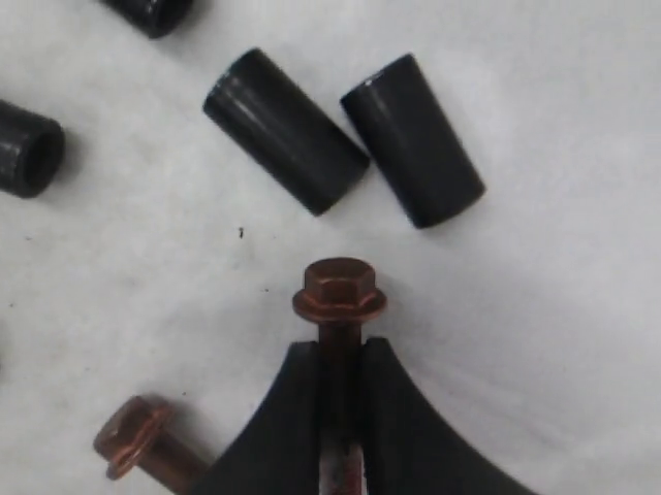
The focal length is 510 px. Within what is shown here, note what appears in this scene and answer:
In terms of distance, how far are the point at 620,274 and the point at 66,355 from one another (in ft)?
0.510

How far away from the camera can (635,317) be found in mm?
141

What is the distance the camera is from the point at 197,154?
0.436 ft

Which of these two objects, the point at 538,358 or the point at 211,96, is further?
the point at 538,358

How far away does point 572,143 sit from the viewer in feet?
0.432

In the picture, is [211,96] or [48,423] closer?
[211,96]

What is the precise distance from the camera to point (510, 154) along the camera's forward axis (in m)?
0.132

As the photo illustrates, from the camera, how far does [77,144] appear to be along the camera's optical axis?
13.2 cm

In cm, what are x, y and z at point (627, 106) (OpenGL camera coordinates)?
(7.5, 3.0, -13.0)

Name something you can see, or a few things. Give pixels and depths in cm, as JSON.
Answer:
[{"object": "copper hex-head bolt", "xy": [340, 294], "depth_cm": 10.2}]

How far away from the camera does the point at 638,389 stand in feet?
0.474

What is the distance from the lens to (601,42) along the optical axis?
0.126 metres

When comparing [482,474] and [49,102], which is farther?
[49,102]

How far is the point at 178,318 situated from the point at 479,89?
102mm

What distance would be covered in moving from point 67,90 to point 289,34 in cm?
5.8

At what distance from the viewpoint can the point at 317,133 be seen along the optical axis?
11.7 centimetres

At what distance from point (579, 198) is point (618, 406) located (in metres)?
0.062

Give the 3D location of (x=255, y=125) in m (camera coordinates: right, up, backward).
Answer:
(-0.018, 0.023, -0.113)
